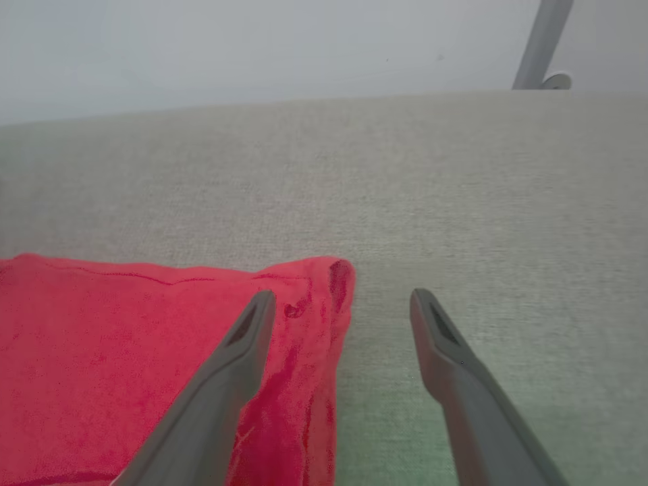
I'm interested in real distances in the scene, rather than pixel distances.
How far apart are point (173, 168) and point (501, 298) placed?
238 mm

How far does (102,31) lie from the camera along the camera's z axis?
1.321 feet

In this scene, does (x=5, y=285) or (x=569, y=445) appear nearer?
(x=569, y=445)

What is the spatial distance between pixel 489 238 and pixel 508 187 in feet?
0.153

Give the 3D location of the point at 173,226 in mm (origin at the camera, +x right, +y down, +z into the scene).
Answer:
(-98, -11, 217)

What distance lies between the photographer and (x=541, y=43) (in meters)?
0.422

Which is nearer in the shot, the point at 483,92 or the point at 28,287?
the point at 28,287

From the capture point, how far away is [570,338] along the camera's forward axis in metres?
0.156

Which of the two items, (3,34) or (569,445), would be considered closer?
(569,445)

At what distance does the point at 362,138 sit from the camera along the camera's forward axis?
0.255 m

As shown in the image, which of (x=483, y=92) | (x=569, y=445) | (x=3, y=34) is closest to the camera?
(x=569, y=445)

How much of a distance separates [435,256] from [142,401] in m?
0.166

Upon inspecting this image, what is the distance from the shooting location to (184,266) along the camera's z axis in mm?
198

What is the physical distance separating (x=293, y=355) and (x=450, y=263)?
0.326 ft

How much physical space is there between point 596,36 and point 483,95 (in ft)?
1.028

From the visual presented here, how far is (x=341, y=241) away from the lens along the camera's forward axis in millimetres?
198

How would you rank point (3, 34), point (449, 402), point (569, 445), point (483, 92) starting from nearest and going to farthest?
point (449, 402)
point (569, 445)
point (483, 92)
point (3, 34)

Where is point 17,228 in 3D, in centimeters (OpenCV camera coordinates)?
(-21.7, -1.0, 23.4)

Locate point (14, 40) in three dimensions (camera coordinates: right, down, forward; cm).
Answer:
(-39.1, -25.5, 40.6)

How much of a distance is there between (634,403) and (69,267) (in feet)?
0.999

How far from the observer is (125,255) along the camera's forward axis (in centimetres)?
20.7

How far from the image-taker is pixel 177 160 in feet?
0.847

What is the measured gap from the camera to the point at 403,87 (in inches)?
18.20
